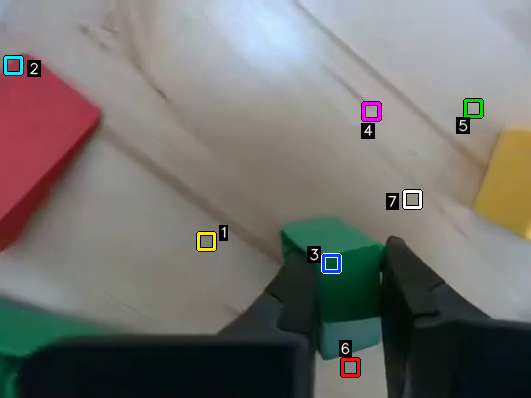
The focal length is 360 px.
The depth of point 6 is 14 cm.
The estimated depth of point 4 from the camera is 12 cm.
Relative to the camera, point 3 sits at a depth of 9 cm.
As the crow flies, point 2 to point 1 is 8 cm.
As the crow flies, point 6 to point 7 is 7 cm.
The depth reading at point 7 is 12 cm.
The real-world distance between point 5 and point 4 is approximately 3 cm.
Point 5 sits 11 cm from the camera.
